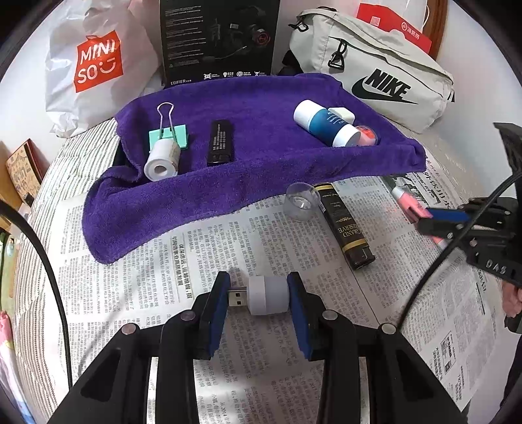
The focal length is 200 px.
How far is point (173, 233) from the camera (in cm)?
14.3
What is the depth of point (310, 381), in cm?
8.9
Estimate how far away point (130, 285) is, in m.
0.117
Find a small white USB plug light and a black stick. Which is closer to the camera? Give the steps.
Small white USB plug light: at (261, 295), depth ≈ 10.2 cm
Black stick: at (221, 142), depth ≈ 17.7 cm
Depths: 10.2 < 17.7
Closer: small white USB plug light
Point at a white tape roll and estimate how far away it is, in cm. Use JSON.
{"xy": [161, 161], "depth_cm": 14.4}
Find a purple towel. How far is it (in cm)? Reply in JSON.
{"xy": [228, 183], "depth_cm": 13.6}
